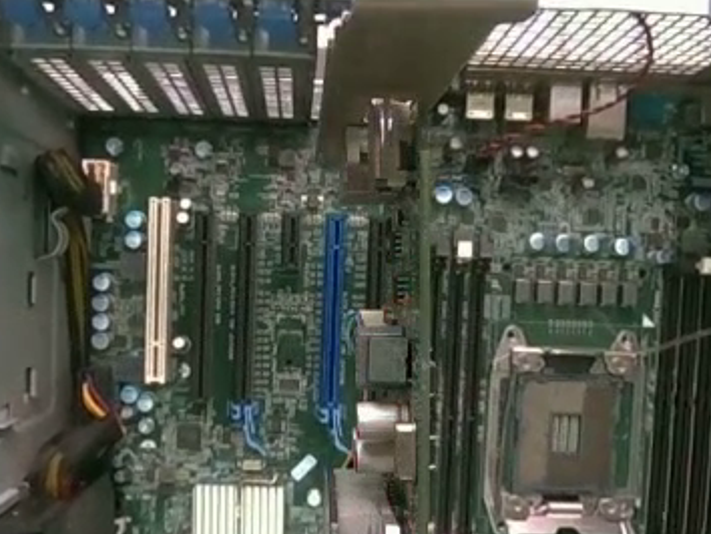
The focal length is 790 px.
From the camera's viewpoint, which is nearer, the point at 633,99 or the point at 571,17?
the point at 571,17

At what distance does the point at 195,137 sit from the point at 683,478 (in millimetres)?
289

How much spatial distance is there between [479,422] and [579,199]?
0.386 feet

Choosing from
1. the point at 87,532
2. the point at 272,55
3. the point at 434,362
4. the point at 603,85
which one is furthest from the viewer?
the point at 434,362

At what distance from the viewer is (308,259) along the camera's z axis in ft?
1.242

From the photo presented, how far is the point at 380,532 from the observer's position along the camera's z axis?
129mm

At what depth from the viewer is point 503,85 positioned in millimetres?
370

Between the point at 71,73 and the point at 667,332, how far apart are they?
29.1 centimetres

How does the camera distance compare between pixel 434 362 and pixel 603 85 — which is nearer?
pixel 603 85

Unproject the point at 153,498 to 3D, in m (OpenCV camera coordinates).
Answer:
(-0.097, 0.112, 0.368)

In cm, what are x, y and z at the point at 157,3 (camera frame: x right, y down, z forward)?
(-6.3, -8.3, 25.7)

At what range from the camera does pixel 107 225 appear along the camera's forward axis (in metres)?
0.372

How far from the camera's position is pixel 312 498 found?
1.226 feet

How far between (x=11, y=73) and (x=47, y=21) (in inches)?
1.32

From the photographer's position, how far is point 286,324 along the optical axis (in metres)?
0.376

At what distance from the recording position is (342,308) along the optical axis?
1.235 ft

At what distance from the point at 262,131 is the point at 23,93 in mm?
114

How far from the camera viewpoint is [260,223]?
0.377 m

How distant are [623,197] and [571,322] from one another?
0.213 ft

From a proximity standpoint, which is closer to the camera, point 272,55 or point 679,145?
point 272,55

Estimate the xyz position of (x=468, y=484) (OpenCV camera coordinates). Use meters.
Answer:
(0.055, 0.106, 0.377)

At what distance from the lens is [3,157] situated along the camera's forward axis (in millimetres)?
282

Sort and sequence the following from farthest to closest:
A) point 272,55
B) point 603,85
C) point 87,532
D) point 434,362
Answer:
1. point 434,362
2. point 603,85
3. point 87,532
4. point 272,55
